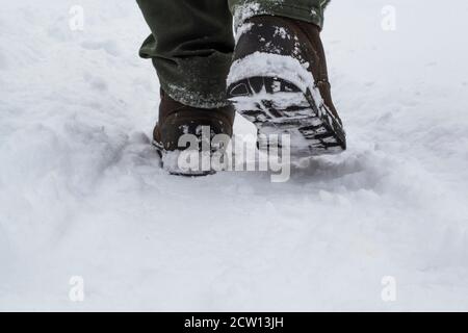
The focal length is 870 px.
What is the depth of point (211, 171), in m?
1.304
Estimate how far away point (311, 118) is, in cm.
116.2
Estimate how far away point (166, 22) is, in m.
1.339
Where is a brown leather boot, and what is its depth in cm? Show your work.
Position in the image: (286, 84)
Opposite edges: (252, 18), (322, 153)
Size in the image = √((322 − 252)² + (153 − 18)²) = 152 px
Real size ≈ 19.8 cm
Depth = focal length × real size ÷ size in the image = 870 × 19.8 ÷ 152 = 113.3 cm
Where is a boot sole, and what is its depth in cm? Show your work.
Position in the image: (288, 114)
Opposite edges: (232, 83), (345, 147)
Size in the image = √((345 − 232)² + (147 − 83)²) = 130 px
Real size ≈ 17.2 cm
Depth = focal length × real size ÷ size in the image = 870 × 17.2 ÷ 130 = 115.1 cm
